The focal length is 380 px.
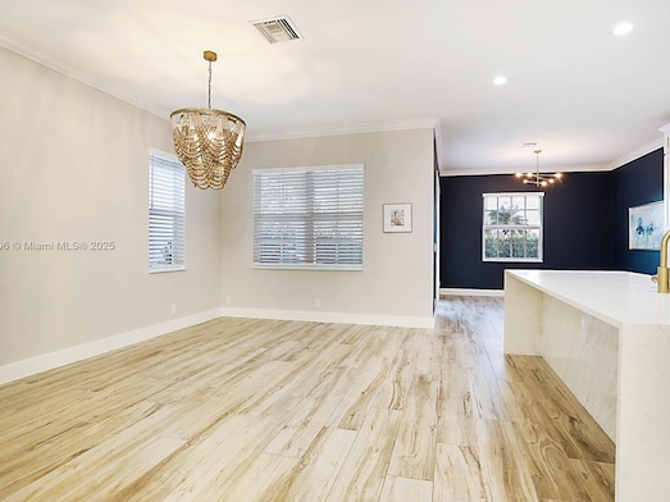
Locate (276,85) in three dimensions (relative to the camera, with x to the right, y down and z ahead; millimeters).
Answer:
(-610, -1749, 4013)

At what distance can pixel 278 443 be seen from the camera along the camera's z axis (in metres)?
2.16

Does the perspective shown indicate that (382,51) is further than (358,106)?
No

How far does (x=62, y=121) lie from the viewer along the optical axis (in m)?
3.68

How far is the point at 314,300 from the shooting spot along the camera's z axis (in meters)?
5.57

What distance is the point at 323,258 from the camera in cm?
558

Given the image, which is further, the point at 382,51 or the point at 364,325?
the point at 364,325

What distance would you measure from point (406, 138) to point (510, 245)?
455cm

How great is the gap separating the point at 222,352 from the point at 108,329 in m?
1.24

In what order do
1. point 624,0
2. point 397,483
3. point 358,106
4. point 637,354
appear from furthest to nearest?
point 358,106, point 624,0, point 397,483, point 637,354

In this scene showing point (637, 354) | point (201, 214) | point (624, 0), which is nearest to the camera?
point (637, 354)

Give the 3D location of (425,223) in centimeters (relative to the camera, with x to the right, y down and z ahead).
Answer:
(124, -37, 502)

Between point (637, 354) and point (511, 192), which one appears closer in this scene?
point (637, 354)

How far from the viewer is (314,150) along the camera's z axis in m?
5.58

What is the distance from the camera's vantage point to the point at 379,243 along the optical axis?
17.2ft

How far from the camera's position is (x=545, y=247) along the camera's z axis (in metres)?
8.01

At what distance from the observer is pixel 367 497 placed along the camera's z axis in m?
1.68

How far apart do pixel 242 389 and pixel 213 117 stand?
7.45 ft

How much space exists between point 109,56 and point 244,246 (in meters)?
3.00

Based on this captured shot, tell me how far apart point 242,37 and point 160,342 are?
10.8ft

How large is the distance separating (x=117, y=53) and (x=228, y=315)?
3.71 m

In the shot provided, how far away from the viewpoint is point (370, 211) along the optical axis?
5295mm

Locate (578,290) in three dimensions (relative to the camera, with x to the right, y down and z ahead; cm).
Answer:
(138, 22, 205)
